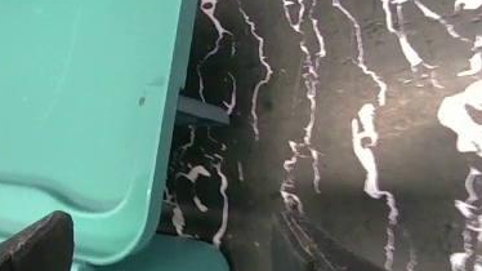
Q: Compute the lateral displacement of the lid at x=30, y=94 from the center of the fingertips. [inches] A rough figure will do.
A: 3 in left.
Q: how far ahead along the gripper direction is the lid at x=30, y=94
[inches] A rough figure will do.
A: About 5 in.
